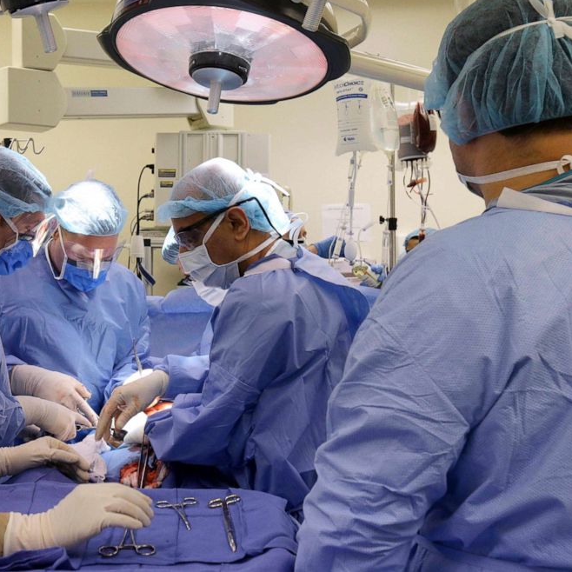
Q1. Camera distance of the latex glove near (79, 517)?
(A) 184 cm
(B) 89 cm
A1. A

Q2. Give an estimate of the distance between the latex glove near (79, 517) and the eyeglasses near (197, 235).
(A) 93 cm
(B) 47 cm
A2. A

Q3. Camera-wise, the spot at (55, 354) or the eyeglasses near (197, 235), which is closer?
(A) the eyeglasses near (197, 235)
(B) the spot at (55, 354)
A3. A

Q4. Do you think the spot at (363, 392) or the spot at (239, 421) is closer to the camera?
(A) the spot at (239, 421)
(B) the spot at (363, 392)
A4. B

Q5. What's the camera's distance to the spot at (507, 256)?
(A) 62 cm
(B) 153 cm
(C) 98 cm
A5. B

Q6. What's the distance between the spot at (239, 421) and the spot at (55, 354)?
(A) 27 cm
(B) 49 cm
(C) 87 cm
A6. C

